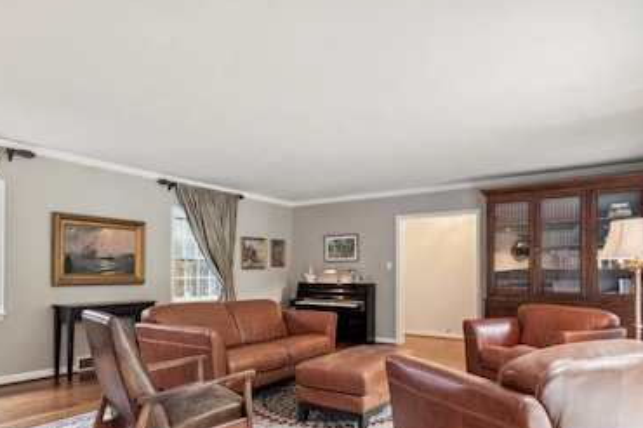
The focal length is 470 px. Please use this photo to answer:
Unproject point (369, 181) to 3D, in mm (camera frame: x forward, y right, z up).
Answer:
(6940, 636, 419)

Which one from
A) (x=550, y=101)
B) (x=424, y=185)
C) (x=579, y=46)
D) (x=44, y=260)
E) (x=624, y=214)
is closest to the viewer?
(x=579, y=46)

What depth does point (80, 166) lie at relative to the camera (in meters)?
5.14

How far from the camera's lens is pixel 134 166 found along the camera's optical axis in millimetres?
5605

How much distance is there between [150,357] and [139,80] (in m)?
2.33

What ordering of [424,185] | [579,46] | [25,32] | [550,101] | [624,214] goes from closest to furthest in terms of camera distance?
[25,32] < [579,46] < [550,101] < [624,214] < [424,185]

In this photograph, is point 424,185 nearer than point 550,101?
No

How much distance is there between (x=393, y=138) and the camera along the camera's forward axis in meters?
4.81

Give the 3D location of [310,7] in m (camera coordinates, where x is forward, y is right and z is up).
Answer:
(2.46, -0.08, 1.00)

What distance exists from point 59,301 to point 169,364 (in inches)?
104

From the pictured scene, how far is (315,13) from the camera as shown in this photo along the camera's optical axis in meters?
2.51

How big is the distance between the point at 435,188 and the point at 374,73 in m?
4.27

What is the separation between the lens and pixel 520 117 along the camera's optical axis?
14.1 ft

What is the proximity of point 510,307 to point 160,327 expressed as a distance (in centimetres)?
434

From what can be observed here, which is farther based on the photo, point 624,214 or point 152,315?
point 624,214

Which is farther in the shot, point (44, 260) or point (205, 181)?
point (205, 181)

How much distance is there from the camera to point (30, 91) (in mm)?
3274

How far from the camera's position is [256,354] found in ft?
12.7

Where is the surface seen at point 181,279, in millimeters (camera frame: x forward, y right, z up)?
(6376, -2007, -938)

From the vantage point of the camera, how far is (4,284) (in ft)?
14.1

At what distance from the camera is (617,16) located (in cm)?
269

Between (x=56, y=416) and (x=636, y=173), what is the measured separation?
6295 millimetres

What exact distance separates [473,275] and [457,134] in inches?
162
